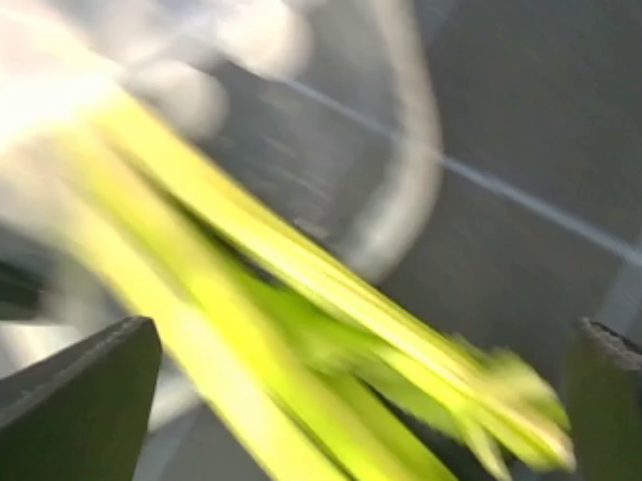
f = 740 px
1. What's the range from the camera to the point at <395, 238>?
Roughly 25.2 centimetres.
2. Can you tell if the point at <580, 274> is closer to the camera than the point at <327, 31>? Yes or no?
Yes.
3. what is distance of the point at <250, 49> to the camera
Roughly 28.3 centimetres.
